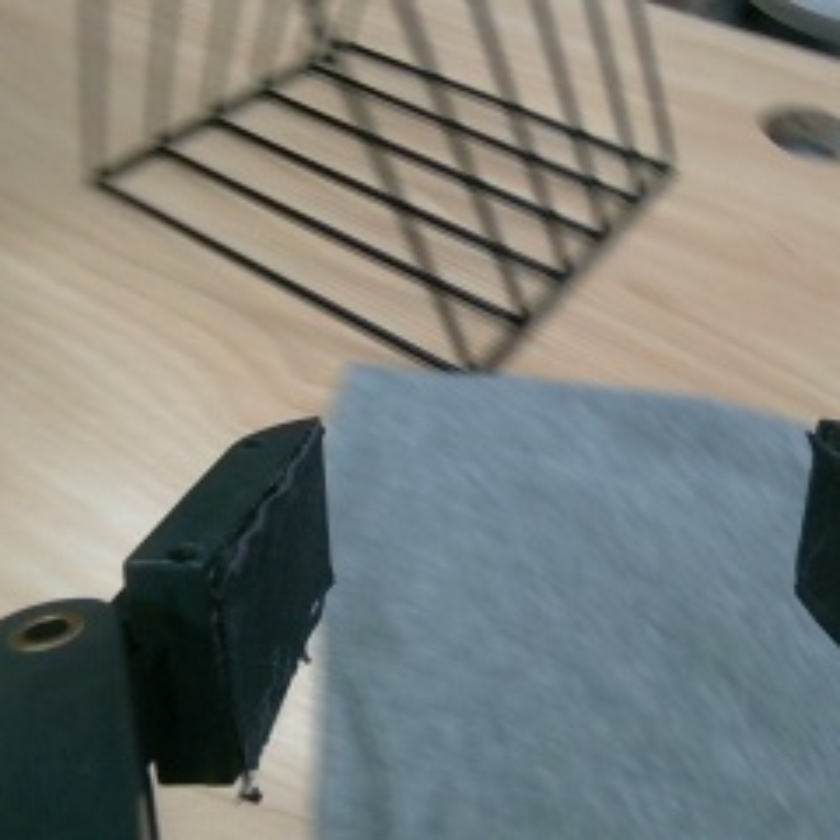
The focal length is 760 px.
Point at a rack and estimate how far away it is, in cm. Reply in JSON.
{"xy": [404, 194], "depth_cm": 32.0}
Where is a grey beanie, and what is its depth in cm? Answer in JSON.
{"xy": [582, 596], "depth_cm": 20.8}
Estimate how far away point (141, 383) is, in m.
0.249
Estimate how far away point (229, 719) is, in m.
0.069
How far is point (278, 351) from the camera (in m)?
0.262
